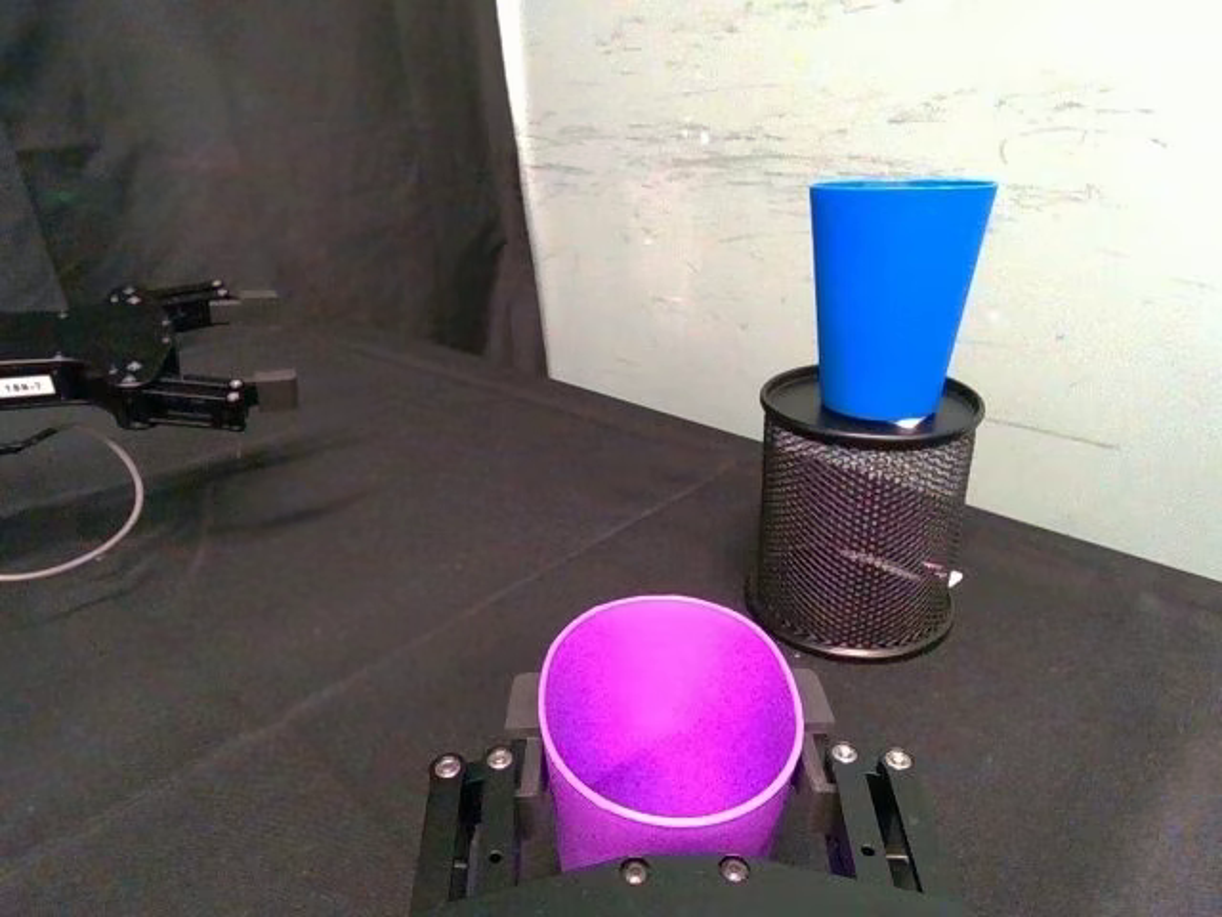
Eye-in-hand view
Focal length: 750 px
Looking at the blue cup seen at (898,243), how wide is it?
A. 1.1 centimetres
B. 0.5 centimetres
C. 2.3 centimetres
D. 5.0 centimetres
D
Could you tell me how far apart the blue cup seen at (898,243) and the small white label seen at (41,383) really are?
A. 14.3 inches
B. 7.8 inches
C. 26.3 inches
A
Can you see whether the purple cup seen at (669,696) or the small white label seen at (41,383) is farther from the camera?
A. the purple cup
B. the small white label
B
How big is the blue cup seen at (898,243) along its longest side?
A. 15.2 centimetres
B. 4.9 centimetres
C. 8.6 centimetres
C
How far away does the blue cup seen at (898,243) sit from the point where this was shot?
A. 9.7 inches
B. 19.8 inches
A
